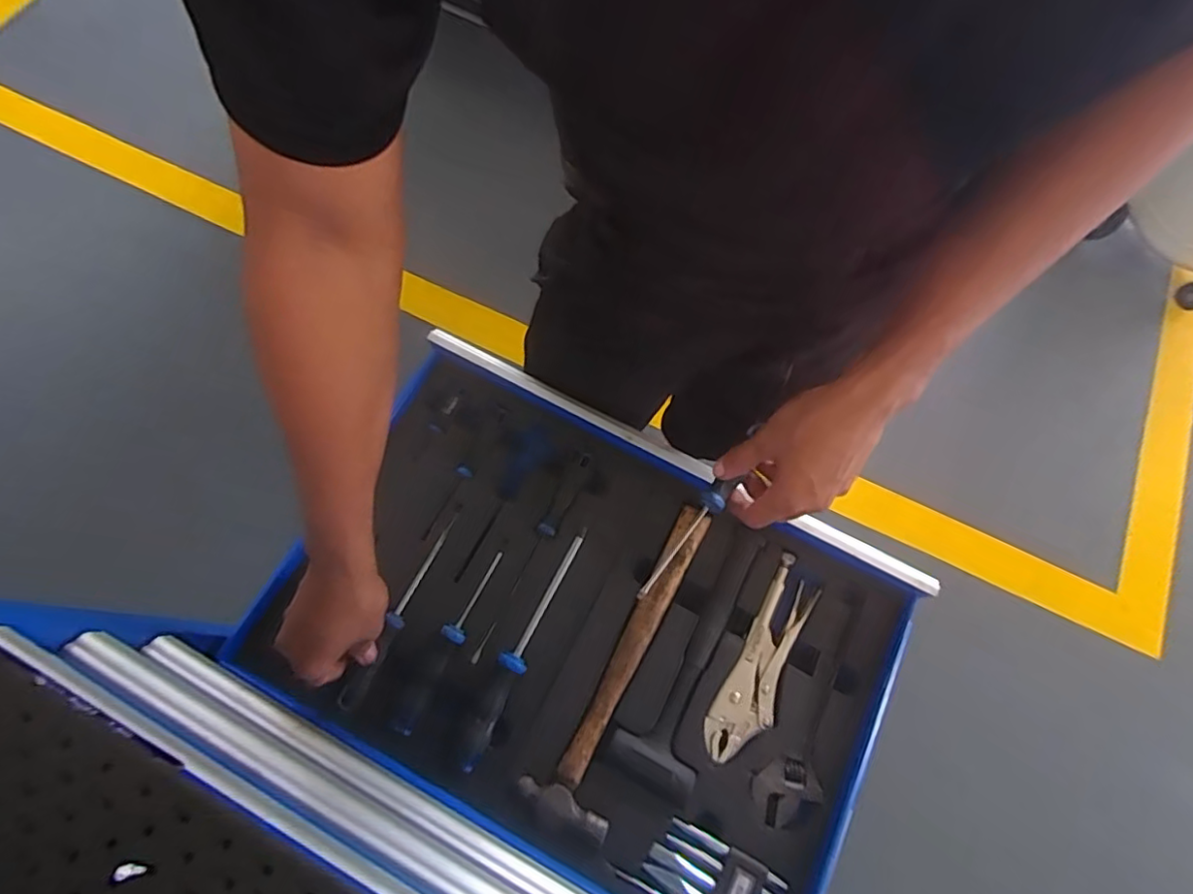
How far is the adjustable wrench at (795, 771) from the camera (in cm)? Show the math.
Opposite edges: (864, 601), (754, 803)
Physical span across the line of sight ≈ 23.3 cm
Span in pixels = √((864 − 754)² + (803 − 601)²) = 230 px
Focal length ≈ 600 px
Distance from the camera = focal length × physical span ÷ span in pixels = 600 × 23.3 ÷ 230 = 60.8 cm
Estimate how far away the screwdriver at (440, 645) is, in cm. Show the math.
Opposite edges: (498, 551), (395, 732)
Physical span across the line of sight ≈ 20.8 cm
Span in pixels = √((498 − 395)² + (732 − 551)²) = 208 px
Distance from the camera = focal length × physical span ÷ span in pixels = 600 × 20.8 ÷ 208 = 60.0 cm
